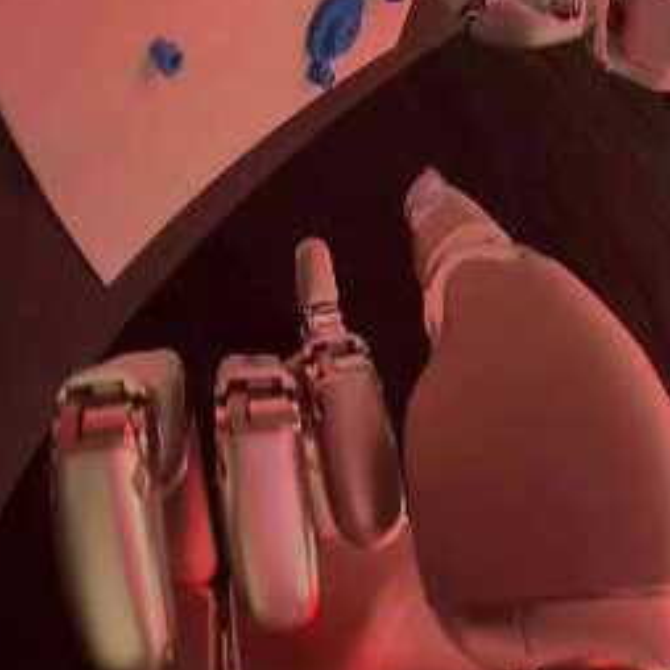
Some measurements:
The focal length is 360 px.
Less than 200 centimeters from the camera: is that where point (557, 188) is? Yes
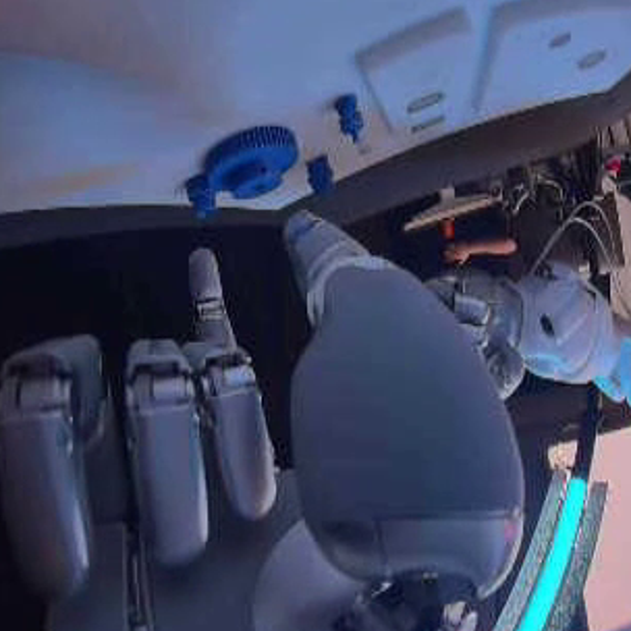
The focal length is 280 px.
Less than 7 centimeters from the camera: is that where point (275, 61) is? No
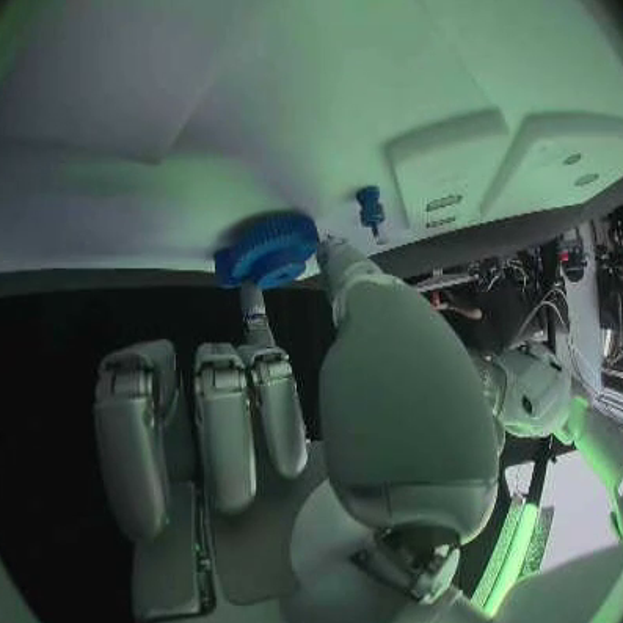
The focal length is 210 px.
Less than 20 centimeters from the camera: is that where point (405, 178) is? Yes
